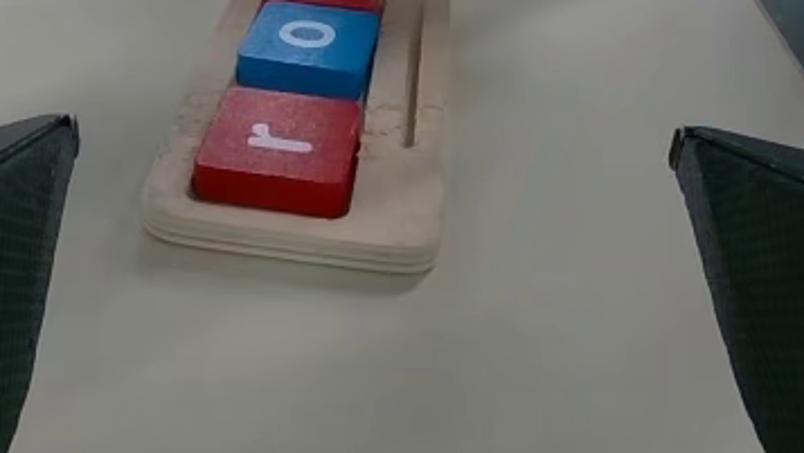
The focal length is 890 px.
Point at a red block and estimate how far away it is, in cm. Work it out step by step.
Pixel: (278, 149)
Edges: (204, 141), (353, 161)
Apparent span = √((353 - 204)² + (161 - 141)²) = 150 px
Real span ≈ 3.0 cm
Distance = focal length · real span / apparent span = 890 · 3.0 / 150 = 17.8 cm
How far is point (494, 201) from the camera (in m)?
0.18
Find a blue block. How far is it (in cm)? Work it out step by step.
Pixel: (302, 48)
Edges: (244, 41), (372, 58)
Apparent span = √((372 - 244)² + (58 - 41)²) = 129 px
Real span ≈ 3.0 cm
Distance = focal length · real span / apparent span = 890 · 3.0 / 129 = 20.7 cm
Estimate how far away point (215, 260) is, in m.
0.16
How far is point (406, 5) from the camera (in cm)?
22.7
